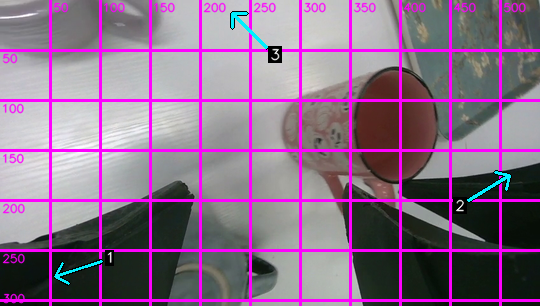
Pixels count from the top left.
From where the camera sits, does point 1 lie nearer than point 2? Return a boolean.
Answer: True
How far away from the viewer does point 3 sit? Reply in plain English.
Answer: Roughly 0.270 meters.
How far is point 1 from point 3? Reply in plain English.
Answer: That's roughly 0.270 meters.
